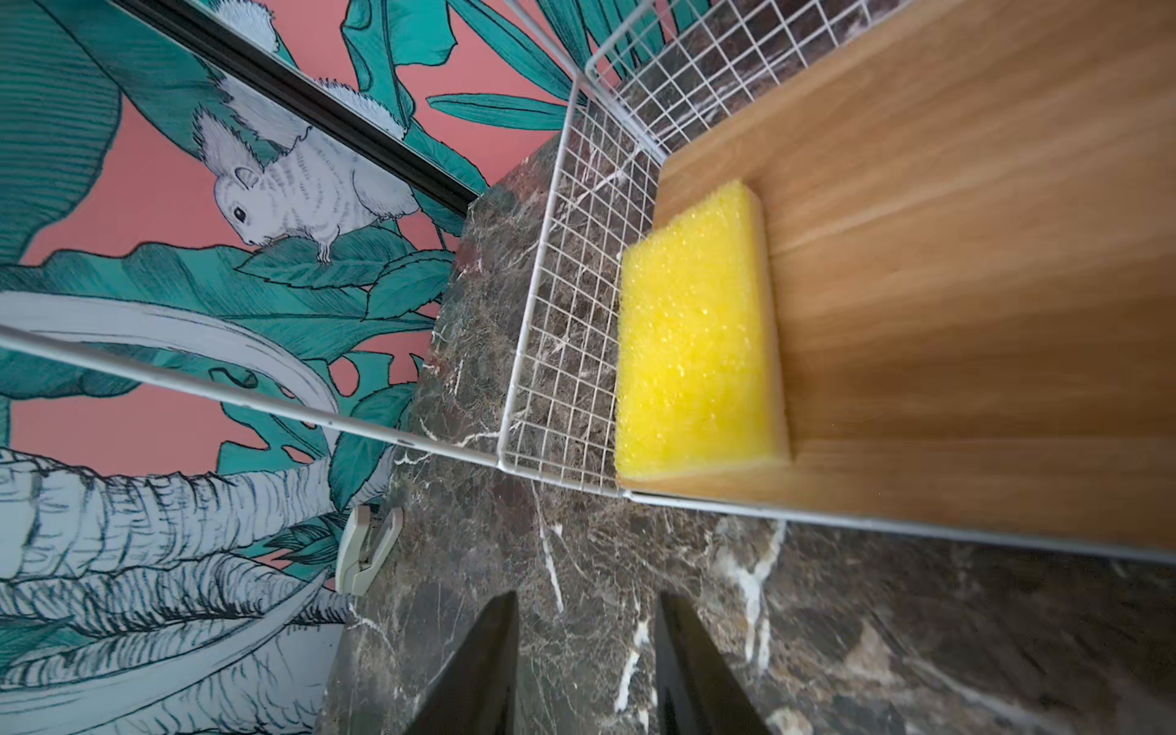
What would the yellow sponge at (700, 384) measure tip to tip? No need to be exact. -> About 115 mm
